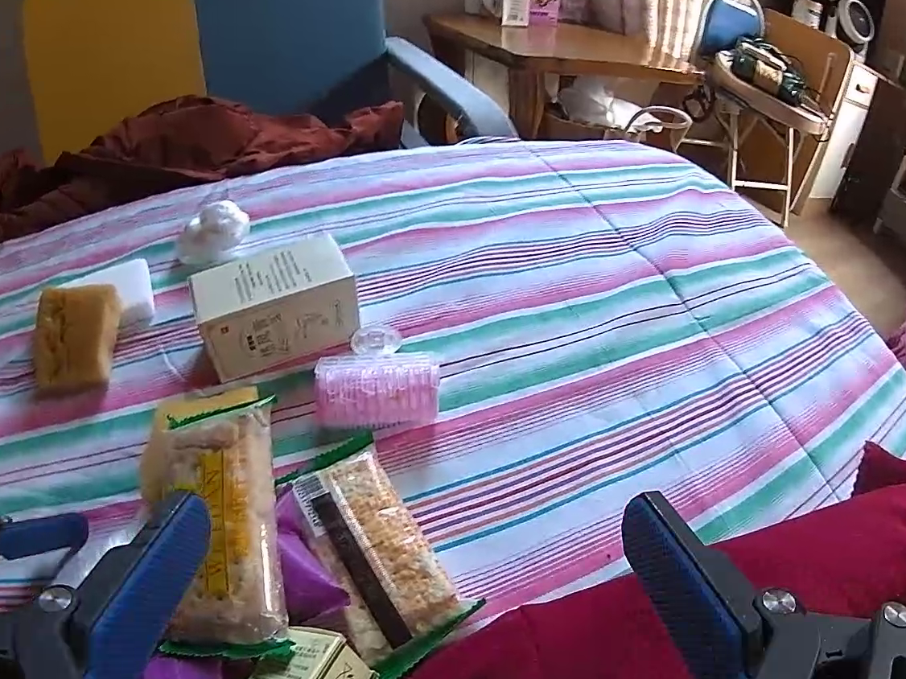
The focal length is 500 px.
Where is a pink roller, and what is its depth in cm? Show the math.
Location: (378, 389)
Edges: (315, 393), (438, 390)
Apparent size = √((438 − 315)² + (393 − 390)²) = 123 px
Real size ≈ 6.4 cm
Distance = focal length × real size / apparent size = 500 × 6.4 / 123 = 26.0 cm
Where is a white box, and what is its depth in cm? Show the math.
Location: (273, 301)
Edges: (200, 334), (355, 277)
Apparent size = √((355 − 200)² + (334 − 277)²) = 165 px
Real size ≈ 9.7 cm
Distance = focal length × real size / apparent size = 500 × 9.7 / 165 = 29.4 cm
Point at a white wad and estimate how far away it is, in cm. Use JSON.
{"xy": [213, 228], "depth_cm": 35.9}
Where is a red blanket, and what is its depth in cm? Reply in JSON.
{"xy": [660, 671], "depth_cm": 11.8}
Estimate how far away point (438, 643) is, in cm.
17.9
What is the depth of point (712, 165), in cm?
146.0
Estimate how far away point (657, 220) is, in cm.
43.7
